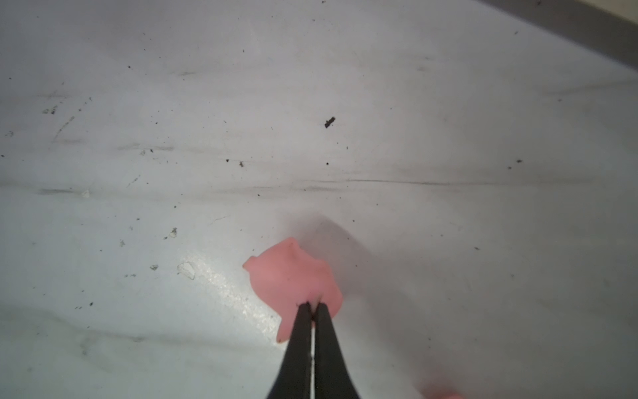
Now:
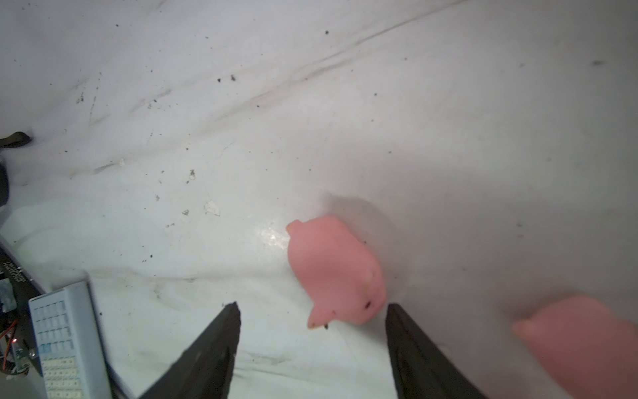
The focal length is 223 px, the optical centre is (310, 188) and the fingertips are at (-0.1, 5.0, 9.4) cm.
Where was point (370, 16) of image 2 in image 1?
[359, 166]
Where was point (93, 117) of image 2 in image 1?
[62, 135]
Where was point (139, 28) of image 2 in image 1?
[154, 80]
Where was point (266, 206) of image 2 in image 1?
[245, 282]
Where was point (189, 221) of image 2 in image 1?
[155, 277]
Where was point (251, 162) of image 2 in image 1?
[240, 239]
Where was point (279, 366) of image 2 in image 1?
out of view
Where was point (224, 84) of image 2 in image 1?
[230, 165]
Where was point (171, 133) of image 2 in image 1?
[161, 186]
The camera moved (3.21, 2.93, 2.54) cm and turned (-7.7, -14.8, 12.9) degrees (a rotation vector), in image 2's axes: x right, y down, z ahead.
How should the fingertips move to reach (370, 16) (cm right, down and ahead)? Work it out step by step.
In image 1: (359, 166)
Lens distortion: small, but non-square pixels can throw off triangulation
Depth ≈ 9.6 cm
Right of the camera ≈ 2.6 cm
Down from the camera ≈ -7.0 cm
Offset = (right, down, depth) − fingertips = (2.6, -7.0, 9.6) − (-0.1, 5.0, 9.4) = (2.7, -12.0, 0.2) cm
Is that point where the fingertips would close? no
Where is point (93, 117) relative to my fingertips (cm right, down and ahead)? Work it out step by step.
In image 1: (62, 135)
Lens distortion: small
Without the rotation = (62, 135) rotated by (7.7, 14.8, -12.9) degrees = (153, 158)
Shift in x = 153 − 93 = 60 px
Pixels from centre = 153 − 310 = -157 px
Depth = (focal length × move right − pixels from centre × move ahead) ÷ shift = (223 × 3.21 − (-157) × 2.54) ÷ 60 = (715.83 − (-398.78)) ÷ 60 = 1114.61 ÷ 60 = 18.6 cm
Right of the camera ≈ -18.2 cm
Down from the camera ≈ -5.6 cm
Offset = (right, down, depth) − fingertips = (-18.2, -5.6, 18.6) − (-0.1, 5.0, 9.4) = (-18.1, -10.6, 9.2) cm
Is that point where the fingertips would close? no
